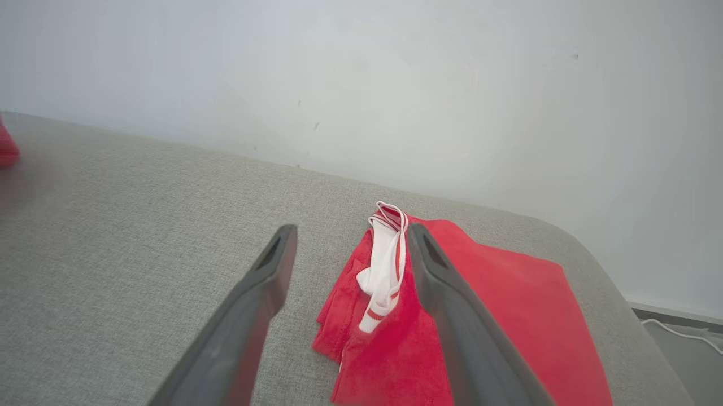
Question: I want to know how far the spot at pixel (427, 87) is from the spot at pixel (284, 334).
[a] 420 mm
[b] 243 mm
[c] 724 mm
Answer: [a]

Question: I want to know how far the spot at pixel (131, 92) is from the spot at pixel (534, 83).
[a] 398 mm
[b] 124 mm
[c] 713 mm
[d] 222 mm
Answer: [c]

Question: I want to know how far the spot at pixel (343, 208) is from the spot at pixel (640, 155).
[a] 287 mm
[b] 557 mm
Answer: [b]

Question: What's the range from the camera to the spot at pixel (131, 92)?
[a] 1063 mm
[b] 510 mm
[c] 118 mm
[d] 245 mm
Answer: [b]

Question: camera to the spot at pixel (343, 208) distance pls
[a] 686 mm
[b] 1454 mm
[c] 324 mm
Answer: [c]

Question: How far away from the viewer does the spot at pixel (427, 87) sit?
[a] 458 mm
[b] 51 mm
[c] 220 mm
[d] 106 mm
Answer: [a]

Question: How far from the camera would you say the spot at pixel (640, 155) is?
[a] 228 mm
[b] 482 mm
[c] 108 mm
Answer: [b]

